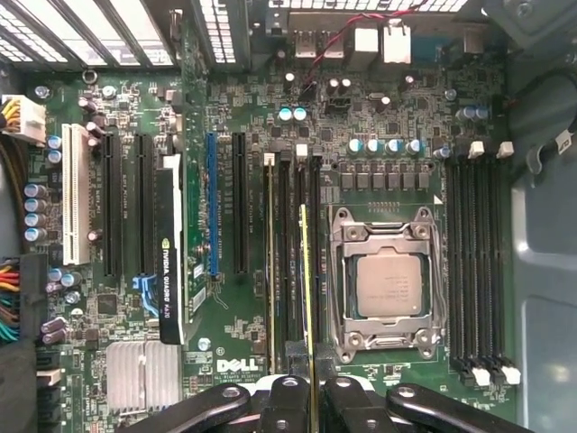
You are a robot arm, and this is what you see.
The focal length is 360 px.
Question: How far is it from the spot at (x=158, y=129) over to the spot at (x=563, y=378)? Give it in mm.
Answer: About 292 mm apart.

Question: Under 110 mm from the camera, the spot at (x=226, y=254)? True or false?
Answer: false

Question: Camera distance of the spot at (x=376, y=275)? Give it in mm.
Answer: About 232 mm.

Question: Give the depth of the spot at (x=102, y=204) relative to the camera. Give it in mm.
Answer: I'd say 228 mm.

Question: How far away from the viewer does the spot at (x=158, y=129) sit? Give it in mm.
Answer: Roughly 232 mm.

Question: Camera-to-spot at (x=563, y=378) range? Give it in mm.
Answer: The depth is 209 mm.

